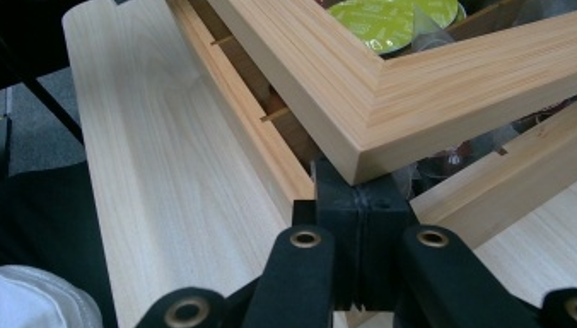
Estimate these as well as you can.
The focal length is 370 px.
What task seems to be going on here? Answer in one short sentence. The gripper seems to be opening or closing the lid of a wooden box.
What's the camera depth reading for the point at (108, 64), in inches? 13.6
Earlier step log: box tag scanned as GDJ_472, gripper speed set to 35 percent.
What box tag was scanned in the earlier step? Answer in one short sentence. The scanned box tag was GDJ_472.
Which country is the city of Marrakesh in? Morocco
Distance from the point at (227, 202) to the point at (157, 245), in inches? 1.9
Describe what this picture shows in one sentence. A black gripper is at the corner of a wooden box with a framed lid tilted above it, on a pale wood-grain table, with round green-topped items visible through the frame.
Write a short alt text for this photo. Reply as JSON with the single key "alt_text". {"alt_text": "Black gripper at the corner of a wooden box's raised lid on a light wood table"}
